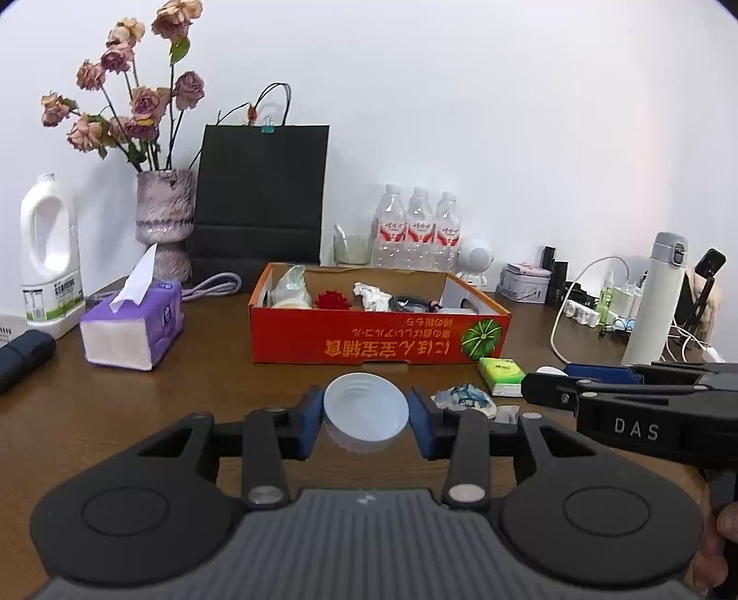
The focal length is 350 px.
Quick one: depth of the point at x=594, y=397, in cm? Close to 12.0 cm.
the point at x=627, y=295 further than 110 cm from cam no
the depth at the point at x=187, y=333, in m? It's roughly 0.437 m from the lens.
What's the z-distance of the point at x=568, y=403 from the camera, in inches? The point at x=568, y=403 sits about 5.7 in away.
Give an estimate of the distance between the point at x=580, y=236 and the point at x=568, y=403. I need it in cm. It comes to 85.1 cm.
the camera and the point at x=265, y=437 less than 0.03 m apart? no
